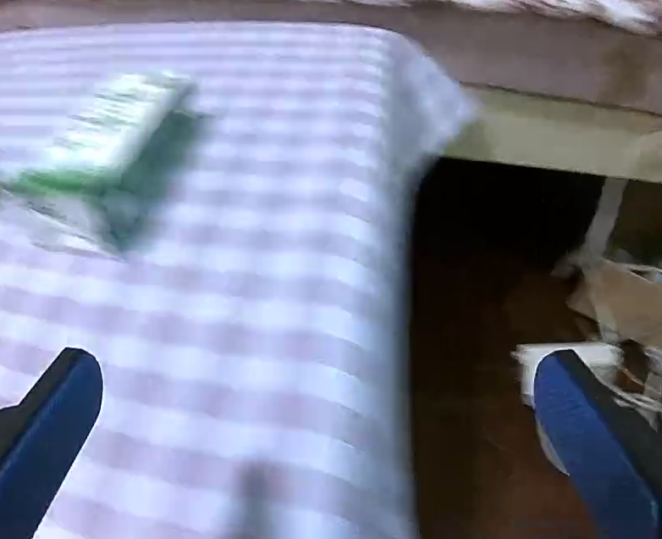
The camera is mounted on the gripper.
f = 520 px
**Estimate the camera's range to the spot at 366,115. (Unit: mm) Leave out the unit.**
327

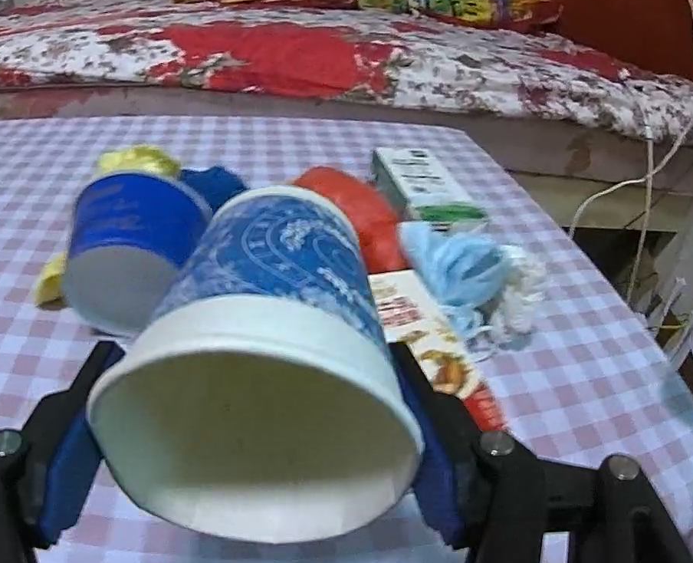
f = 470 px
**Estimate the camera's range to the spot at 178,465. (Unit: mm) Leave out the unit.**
99

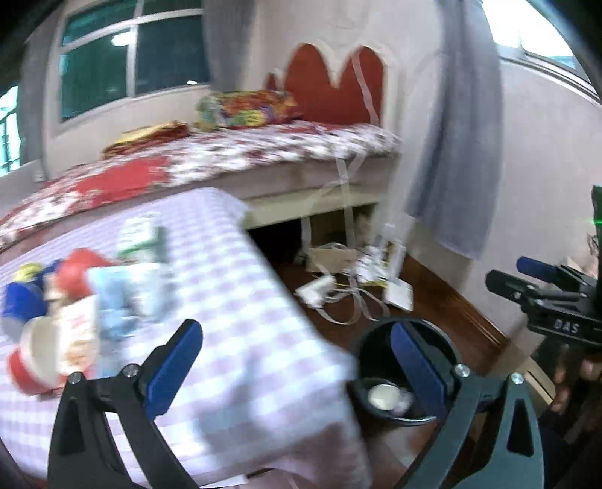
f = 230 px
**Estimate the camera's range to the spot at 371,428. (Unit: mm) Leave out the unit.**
408

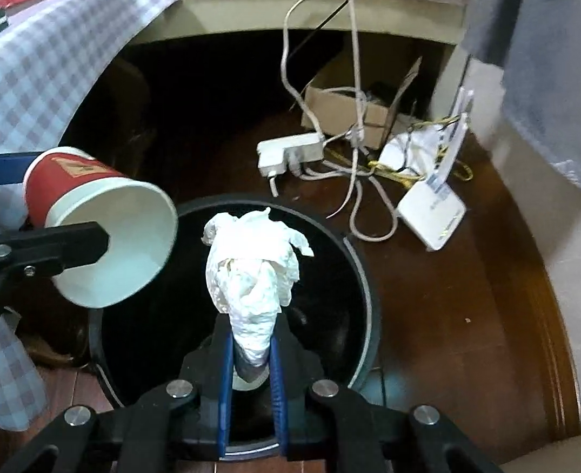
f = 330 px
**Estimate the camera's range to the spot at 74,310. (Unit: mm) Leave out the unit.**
384

